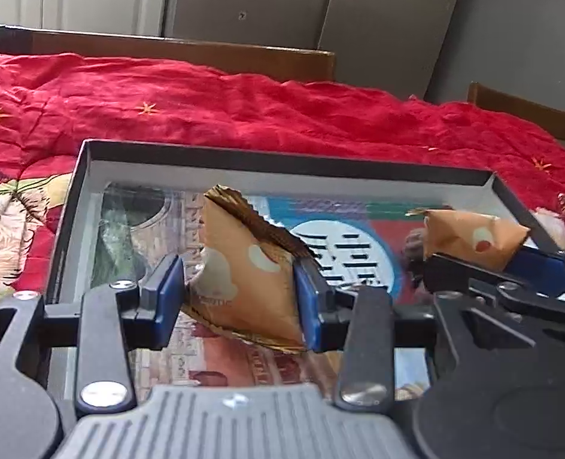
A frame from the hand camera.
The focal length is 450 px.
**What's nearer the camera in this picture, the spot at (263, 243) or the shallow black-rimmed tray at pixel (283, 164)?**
spot at (263, 243)

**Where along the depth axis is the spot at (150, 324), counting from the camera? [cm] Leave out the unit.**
10.3

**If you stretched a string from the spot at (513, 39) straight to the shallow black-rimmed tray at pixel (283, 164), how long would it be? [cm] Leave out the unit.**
124.7

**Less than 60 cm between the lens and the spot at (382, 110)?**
yes

